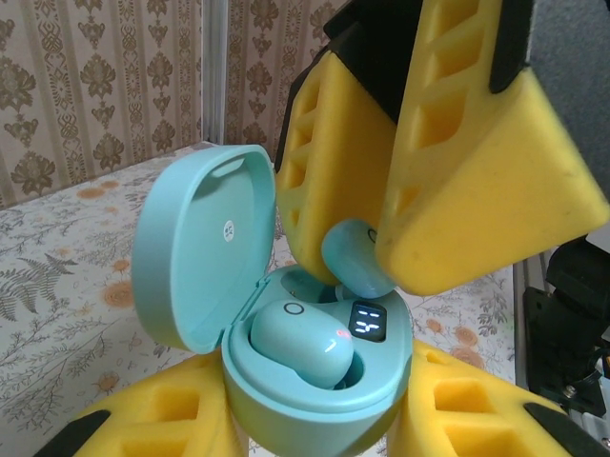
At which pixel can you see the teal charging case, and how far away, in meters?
[315, 405], 0.061 meters

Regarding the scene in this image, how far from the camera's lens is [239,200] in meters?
0.092

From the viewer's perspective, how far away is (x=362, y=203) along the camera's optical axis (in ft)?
0.345

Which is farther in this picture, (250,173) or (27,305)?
(27,305)

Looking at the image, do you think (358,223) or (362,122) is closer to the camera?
(358,223)

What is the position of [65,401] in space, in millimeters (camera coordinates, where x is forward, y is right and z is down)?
(313, -207, 147)

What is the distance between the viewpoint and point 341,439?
63mm

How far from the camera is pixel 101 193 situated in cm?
61.4

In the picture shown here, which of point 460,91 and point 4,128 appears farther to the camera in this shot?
point 4,128

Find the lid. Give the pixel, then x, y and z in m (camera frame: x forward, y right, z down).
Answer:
(201, 258), at (0.077, -0.022, 0.006)

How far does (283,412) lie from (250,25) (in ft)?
2.889

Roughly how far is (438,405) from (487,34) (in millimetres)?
67

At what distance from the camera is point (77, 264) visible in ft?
1.509

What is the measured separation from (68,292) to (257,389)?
0.443 meters

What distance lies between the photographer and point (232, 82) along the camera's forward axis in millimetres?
873

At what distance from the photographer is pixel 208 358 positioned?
0.256 ft

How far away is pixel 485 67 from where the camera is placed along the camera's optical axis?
5.9cm

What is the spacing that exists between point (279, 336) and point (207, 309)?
2.1 centimetres

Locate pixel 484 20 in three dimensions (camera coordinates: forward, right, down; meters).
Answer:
(0.062, 0.030, -0.035)
